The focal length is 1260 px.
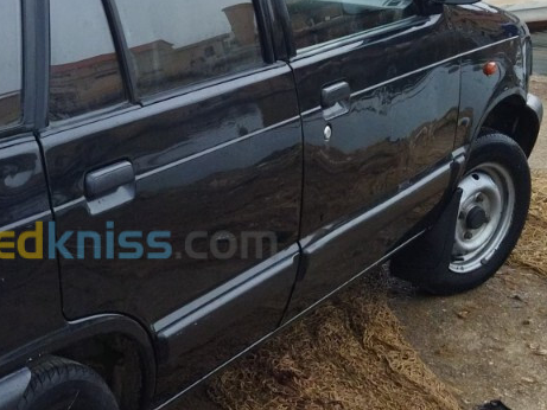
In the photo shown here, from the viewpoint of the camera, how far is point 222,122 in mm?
3079

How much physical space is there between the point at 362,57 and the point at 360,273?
29.2 inches

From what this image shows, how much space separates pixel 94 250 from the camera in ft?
8.82

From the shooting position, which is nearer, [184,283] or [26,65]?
[26,65]

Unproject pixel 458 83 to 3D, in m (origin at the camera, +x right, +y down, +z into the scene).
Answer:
(0.62, -0.41, 4.41)

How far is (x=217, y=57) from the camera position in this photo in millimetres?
3131

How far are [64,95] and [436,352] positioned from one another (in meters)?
2.39

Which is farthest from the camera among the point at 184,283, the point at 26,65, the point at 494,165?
the point at 494,165

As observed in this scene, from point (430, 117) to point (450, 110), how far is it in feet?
0.60

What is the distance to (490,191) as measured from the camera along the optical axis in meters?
5.09

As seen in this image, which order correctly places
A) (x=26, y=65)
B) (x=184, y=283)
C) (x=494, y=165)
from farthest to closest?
(x=494, y=165) > (x=184, y=283) > (x=26, y=65)

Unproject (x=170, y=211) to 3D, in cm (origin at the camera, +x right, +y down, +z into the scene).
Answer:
(-24, 2, 293)

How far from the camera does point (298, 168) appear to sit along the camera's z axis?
344 centimetres

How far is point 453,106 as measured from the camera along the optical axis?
4.40 m

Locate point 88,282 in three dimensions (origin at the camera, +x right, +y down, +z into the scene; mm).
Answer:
(-402, 169, 2695)

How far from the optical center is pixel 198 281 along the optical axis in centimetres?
314

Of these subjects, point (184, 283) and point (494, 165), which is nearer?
point (184, 283)

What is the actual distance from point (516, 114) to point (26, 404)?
3.16 meters

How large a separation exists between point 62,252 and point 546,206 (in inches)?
156

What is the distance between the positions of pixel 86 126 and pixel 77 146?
59 mm

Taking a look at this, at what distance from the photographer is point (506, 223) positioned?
525 centimetres

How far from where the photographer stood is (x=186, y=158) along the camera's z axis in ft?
9.69

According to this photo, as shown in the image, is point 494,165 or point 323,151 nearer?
point 323,151
